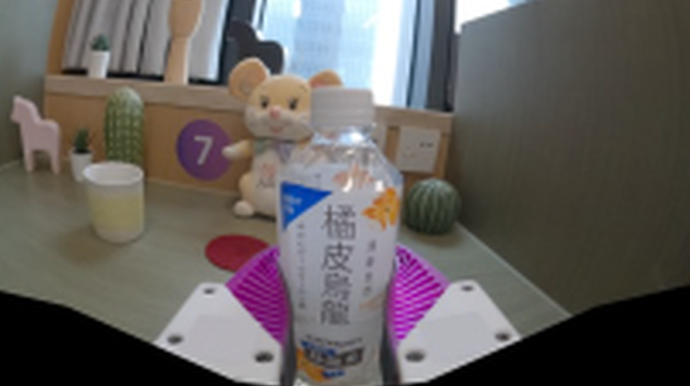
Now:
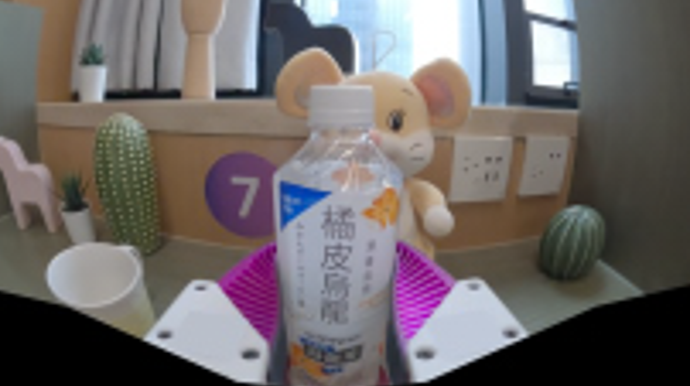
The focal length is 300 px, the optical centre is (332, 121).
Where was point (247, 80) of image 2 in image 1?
[210, 71]
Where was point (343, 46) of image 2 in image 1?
[275, 56]
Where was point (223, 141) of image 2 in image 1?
[192, 112]
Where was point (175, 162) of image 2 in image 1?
[159, 124]
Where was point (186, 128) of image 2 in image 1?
[168, 101]
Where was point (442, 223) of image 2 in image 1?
hidden
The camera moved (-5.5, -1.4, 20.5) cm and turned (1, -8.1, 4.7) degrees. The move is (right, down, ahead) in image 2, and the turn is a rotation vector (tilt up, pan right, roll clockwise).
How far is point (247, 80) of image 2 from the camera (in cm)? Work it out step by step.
Match in image 1: (210, 71)
Lens distortion: too large to triangulate
Estimated depth ~ 70.2 cm
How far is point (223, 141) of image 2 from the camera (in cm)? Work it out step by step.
Match in image 1: (192, 112)
Lens distortion: too large to triangulate
Estimated depth ~ 35.8 cm
